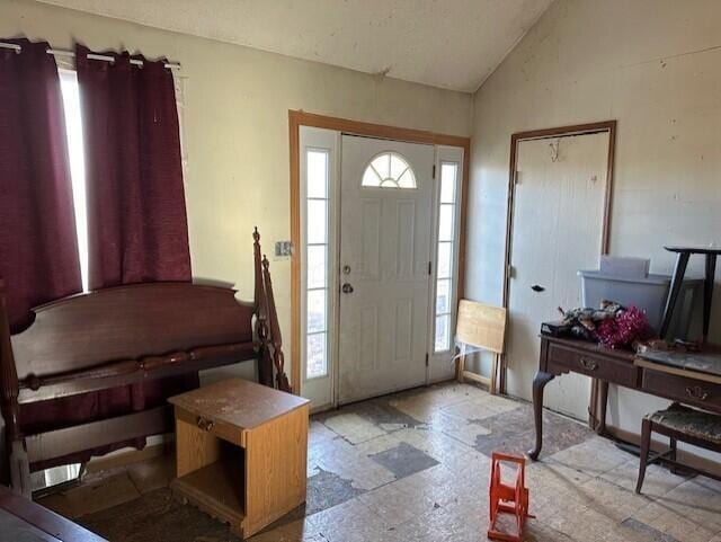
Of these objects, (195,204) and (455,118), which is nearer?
(195,204)

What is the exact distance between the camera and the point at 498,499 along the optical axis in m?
2.34

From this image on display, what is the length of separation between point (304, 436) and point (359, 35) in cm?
239

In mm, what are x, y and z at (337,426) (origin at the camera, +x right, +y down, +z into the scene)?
(-152, 1023, 3369)

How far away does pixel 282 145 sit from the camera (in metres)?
3.17

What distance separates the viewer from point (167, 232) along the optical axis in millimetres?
2717

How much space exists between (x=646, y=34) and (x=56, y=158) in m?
3.26

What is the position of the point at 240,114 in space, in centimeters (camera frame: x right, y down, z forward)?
(-70, -91, 298)

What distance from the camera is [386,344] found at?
387cm

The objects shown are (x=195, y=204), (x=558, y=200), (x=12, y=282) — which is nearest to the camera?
(x=12, y=282)

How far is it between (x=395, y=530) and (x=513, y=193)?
2499 mm

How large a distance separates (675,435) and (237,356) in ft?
7.55

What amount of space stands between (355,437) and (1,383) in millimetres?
1903

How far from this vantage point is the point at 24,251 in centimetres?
235

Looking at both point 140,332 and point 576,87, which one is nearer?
point 140,332

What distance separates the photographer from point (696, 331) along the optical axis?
287cm

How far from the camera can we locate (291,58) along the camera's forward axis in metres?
3.16

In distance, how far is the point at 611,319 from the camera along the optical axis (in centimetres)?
273

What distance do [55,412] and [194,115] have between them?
1.68 metres

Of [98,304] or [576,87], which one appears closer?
[98,304]

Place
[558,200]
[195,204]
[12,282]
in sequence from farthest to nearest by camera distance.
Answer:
[558,200] → [195,204] → [12,282]

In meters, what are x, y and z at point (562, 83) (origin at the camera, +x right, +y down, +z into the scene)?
(1.36, -1.26, 3.45)

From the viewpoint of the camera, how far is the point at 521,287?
3.81 meters
